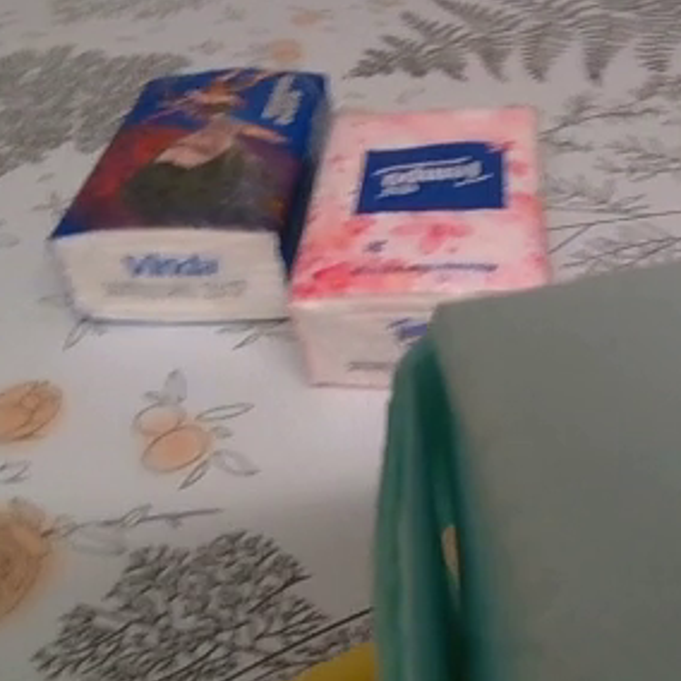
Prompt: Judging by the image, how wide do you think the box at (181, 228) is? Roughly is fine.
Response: 5 centimeters

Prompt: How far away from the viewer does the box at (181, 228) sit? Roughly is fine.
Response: 20 centimeters

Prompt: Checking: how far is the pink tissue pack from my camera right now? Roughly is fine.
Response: 20 centimeters

